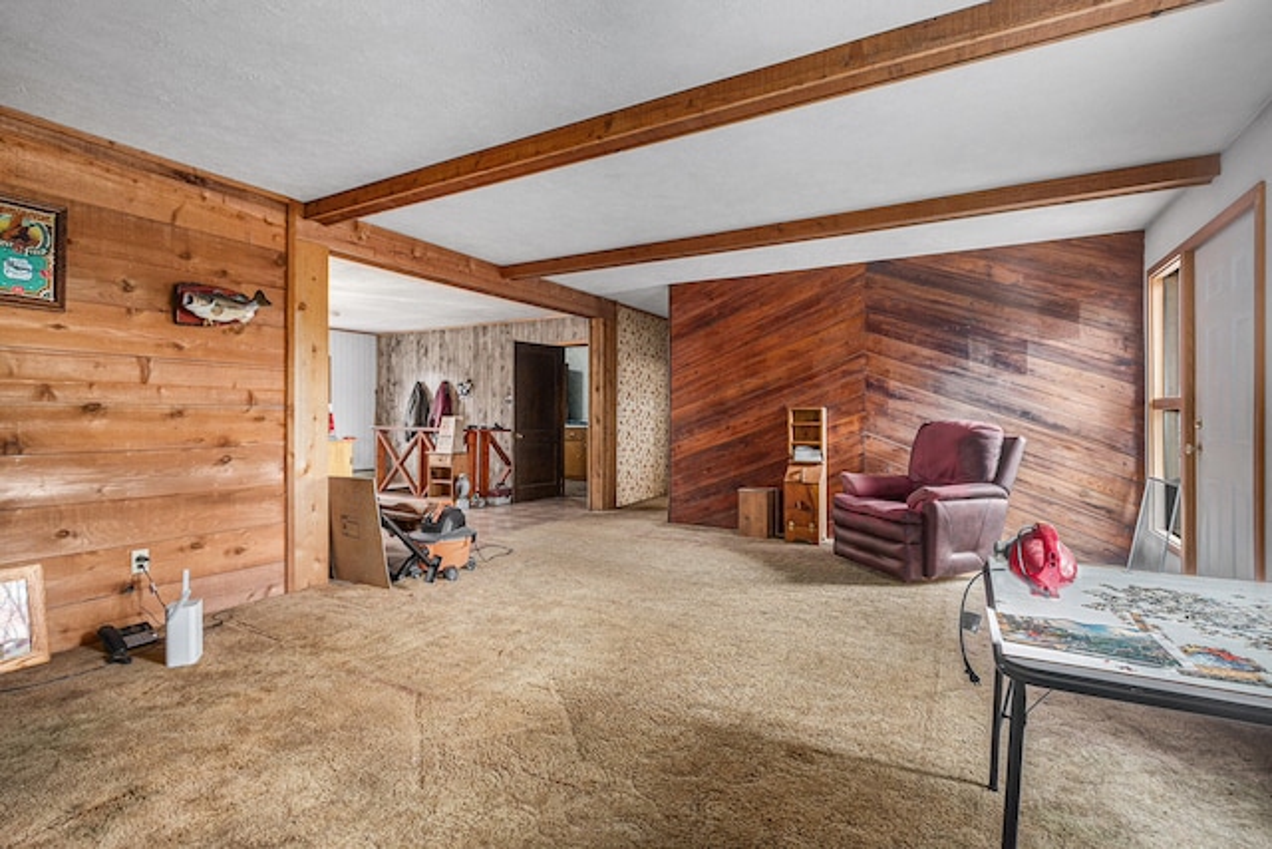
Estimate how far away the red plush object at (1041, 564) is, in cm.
168.9
